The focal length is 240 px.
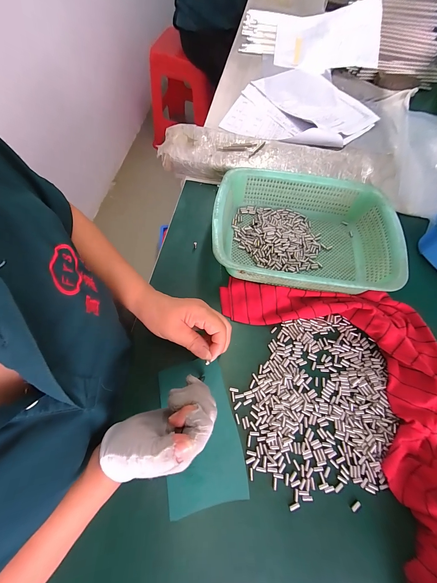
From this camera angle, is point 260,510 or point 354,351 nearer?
point 260,510

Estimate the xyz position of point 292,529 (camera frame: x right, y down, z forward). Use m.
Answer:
(0.090, 0.287, 0.288)

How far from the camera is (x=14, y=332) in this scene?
148 mm

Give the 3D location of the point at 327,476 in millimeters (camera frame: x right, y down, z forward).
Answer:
(142, 242, 312)

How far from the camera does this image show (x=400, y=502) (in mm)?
304

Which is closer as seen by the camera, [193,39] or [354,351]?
[354,351]

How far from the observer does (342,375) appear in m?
0.37

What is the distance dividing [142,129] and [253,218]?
5.259 feet

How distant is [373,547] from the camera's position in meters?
0.29

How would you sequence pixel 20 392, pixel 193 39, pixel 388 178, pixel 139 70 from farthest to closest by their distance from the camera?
pixel 139 70, pixel 193 39, pixel 388 178, pixel 20 392

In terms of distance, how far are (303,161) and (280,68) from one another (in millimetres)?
419

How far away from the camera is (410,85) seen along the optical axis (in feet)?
2.19

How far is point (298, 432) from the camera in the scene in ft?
1.08

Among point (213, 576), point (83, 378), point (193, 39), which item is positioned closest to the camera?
point (83, 378)

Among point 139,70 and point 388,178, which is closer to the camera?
point 388,178

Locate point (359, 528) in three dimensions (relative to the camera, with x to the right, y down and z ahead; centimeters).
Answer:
(17.4, 29.1, 29.3)

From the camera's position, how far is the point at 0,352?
0.492ft

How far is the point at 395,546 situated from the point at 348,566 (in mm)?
68

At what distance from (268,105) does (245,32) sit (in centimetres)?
34.5

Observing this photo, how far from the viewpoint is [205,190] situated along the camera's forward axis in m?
0.49

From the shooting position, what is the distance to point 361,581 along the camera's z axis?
27.3 centimetres

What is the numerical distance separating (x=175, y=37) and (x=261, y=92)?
831mm

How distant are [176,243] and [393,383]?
0.41 metres
